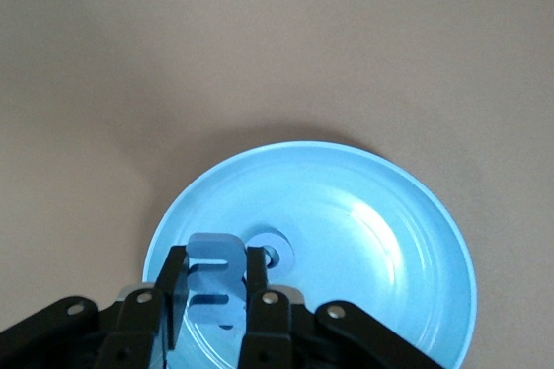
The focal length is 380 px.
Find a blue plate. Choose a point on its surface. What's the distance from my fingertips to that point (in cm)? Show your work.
Where the fingertips would meet: pixel (217, 280), depth ≈ 16.4 cm
Blue plate: pixel (361, 235), depth ≈ 23.9 cm
Ahead = object depth - fingertip depth = 23.9 - 16.4 = 7.5 cm
Right of the fingertips ≈ 8.6 cm
Down from the fingertips ≈ 0.0 cm
Straight-line distance = √(ahead² + right² + down²) = √(7.5² + 8.6² + 0.0²) = 11.4 cm
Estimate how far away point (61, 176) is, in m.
0.255
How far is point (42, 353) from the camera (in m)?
0.095
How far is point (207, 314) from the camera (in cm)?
14.2
